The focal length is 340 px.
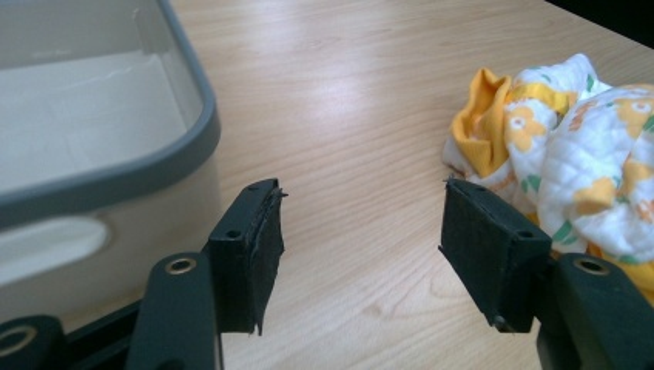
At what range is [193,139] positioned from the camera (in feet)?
0.455

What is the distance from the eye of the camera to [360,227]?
21.4 cm

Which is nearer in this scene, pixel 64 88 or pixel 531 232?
pixel 531 232

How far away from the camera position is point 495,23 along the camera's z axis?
449 mm

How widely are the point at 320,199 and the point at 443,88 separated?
19.1 centimetres

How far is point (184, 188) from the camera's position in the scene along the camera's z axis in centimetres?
15.1

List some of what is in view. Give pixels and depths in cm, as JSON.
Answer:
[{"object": "cloth", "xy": [569, 154], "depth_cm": 17.7}, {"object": "grey-rimmed beige plastic tub", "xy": [108, 181], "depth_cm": 11.9}]

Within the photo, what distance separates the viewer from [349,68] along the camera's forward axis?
13.39 inches

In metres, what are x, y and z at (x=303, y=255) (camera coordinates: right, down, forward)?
(-0.014, 0.041, 0.198)

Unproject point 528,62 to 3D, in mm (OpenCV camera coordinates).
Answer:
(232, -142, 383)

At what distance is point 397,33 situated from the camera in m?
0.405

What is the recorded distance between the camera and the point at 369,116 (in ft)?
0.954

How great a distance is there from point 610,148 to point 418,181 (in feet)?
0.359

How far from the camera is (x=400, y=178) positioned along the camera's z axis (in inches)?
9.69

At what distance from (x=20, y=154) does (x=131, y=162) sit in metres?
0.180

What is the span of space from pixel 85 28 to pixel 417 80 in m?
0.310

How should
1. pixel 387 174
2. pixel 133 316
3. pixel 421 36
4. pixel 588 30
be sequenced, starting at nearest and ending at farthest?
1. pixel 133 316
2. pixel 387 174
3. pixel 421 36
4. pixel 588 30

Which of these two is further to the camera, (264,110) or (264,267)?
(264,110)
